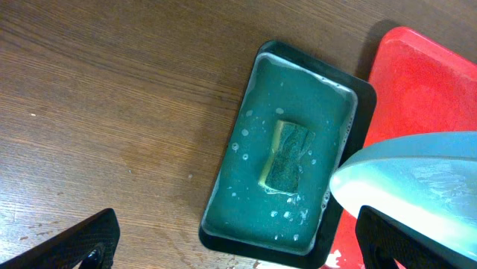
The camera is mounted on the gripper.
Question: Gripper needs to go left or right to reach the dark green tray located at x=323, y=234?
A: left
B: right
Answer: B

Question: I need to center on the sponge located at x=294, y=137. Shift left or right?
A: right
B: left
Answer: A

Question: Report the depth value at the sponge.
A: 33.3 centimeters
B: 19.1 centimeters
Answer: A

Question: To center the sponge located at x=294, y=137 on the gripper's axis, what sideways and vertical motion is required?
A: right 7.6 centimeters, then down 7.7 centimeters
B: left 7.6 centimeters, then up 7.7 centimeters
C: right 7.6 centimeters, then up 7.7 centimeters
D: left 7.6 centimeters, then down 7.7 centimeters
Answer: A

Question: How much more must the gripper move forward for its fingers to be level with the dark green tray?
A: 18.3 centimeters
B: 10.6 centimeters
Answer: A

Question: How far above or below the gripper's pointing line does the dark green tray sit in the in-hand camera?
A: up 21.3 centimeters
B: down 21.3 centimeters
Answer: B

